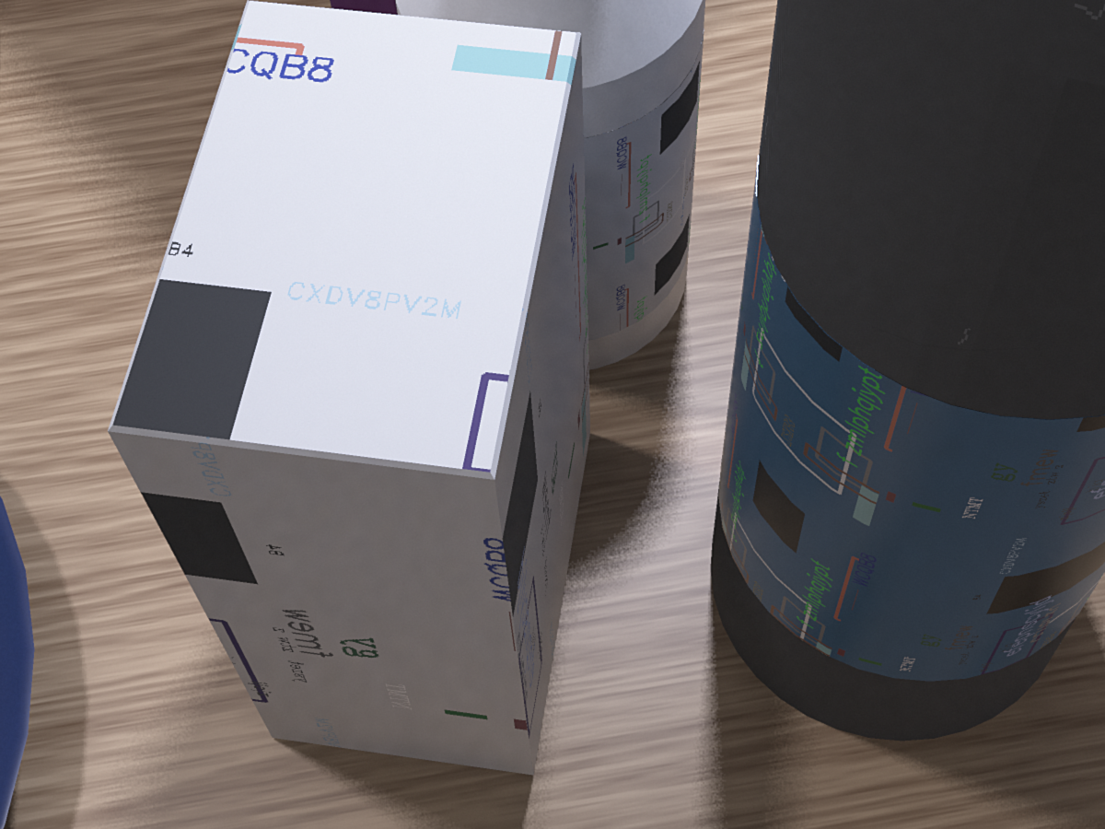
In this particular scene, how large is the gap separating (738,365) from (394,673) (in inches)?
3.77

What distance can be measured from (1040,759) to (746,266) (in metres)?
0.159

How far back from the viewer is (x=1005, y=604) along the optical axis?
1.080 feet

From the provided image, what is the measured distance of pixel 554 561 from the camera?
1.263ft

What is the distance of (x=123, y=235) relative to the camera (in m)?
0.478

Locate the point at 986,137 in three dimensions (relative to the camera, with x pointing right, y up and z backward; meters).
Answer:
(0.055, 0.035, -0.213)

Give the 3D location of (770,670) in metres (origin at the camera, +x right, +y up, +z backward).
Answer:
(0.051, -0.060, -0.397)

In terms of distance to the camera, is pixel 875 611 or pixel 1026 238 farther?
pixel 875 611

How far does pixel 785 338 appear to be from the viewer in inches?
11.38

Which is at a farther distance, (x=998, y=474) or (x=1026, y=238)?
(x=998, y=474)

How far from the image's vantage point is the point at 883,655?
1.168ft

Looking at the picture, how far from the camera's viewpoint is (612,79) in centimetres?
35.3

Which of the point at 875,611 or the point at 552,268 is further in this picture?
the point at 875,611

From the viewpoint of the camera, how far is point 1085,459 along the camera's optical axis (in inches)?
10.91

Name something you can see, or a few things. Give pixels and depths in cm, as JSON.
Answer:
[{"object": "box", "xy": [377, 377], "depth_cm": 27.4}]

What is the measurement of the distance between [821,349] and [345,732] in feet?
0.553

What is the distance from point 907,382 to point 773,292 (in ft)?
0.102

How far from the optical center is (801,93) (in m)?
0.242
